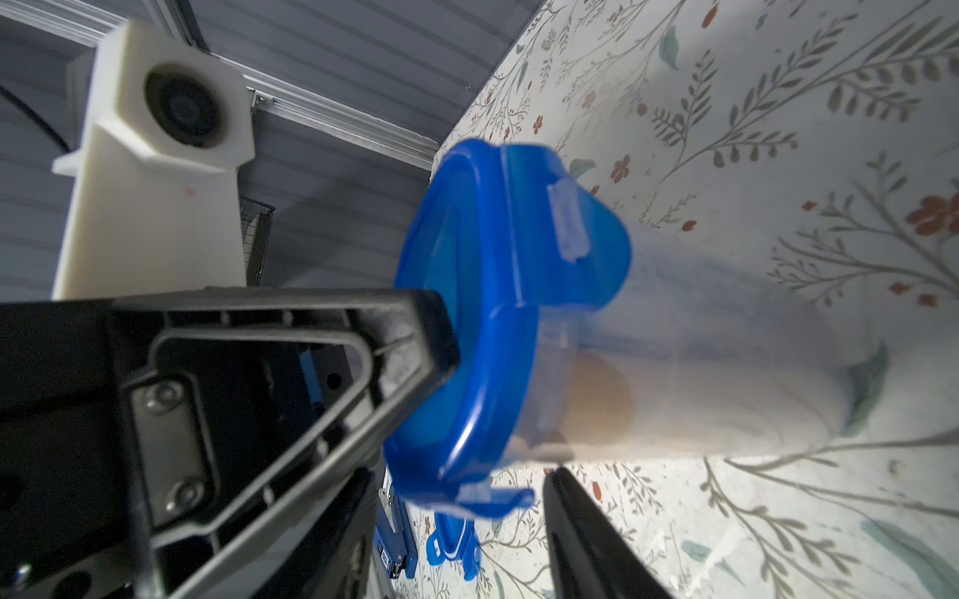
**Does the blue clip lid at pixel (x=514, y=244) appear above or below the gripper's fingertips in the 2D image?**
above

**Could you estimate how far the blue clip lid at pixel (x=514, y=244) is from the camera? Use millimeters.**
60 mm

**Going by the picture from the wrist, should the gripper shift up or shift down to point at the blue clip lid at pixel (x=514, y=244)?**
up

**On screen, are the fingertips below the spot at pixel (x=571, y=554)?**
no

